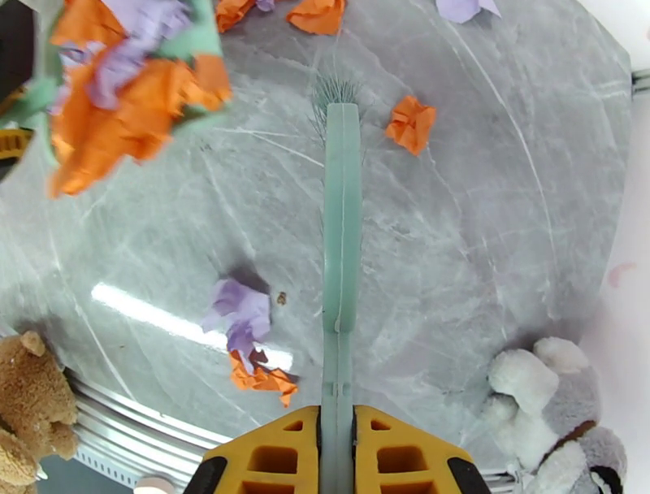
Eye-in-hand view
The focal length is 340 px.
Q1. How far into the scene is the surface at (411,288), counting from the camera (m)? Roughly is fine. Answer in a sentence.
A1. The surface at (411,288) sits about 0.31 m away.

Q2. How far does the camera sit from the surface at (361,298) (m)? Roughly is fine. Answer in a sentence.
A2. Its depth is about 0.31 m.

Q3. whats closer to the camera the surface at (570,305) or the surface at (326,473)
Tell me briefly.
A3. the surface at (326,473)

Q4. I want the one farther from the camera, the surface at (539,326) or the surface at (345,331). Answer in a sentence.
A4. That would be the surface at (539,326).

